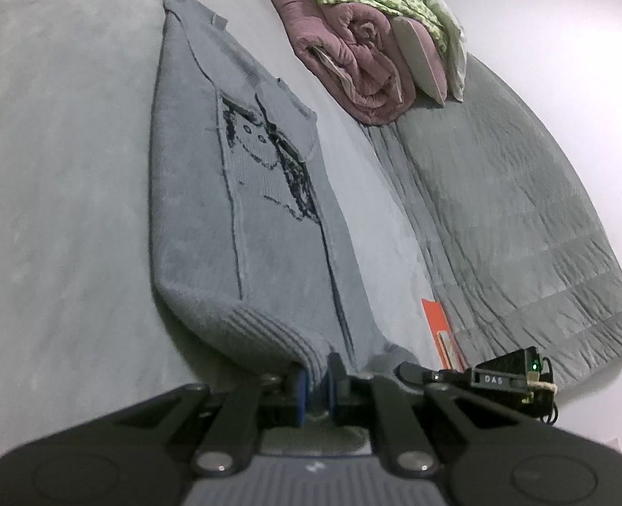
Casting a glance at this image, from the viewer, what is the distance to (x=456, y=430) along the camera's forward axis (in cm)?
6.6

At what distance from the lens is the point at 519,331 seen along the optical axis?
0.78m

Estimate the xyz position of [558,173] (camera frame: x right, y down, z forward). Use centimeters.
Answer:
(82.0, -28.5, 90.6)

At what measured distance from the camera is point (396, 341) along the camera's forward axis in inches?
17.36

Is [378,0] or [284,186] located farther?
[378,0]

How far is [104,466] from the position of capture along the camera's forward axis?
1.90 inches

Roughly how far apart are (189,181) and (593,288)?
1.05 meters

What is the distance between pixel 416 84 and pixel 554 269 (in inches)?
30.62

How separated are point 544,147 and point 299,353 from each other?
1.23 meters

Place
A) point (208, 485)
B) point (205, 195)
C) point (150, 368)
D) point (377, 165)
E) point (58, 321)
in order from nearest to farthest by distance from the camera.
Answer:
point (208, 485)
point (58, 321)
point (150, 368)
point (205, 195)
point (377, 165)

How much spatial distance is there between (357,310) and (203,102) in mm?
253

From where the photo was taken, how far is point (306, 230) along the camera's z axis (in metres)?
0.34

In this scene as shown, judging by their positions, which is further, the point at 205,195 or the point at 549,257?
the point at 549,257

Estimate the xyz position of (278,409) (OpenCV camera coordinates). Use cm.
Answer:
(-0.9, 4.5, 9.1)

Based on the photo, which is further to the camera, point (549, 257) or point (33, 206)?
point (549, 257)

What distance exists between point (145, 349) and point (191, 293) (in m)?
0.04

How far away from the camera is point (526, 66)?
1127 millimetres

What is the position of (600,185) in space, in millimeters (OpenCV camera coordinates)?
(1007, -264, 863)

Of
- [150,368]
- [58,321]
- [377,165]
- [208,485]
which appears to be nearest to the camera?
[208,485]

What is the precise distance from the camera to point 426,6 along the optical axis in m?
0.94

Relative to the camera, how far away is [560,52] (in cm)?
106.9

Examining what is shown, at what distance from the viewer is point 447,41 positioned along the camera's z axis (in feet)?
3.02

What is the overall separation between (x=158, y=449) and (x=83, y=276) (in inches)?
3.68
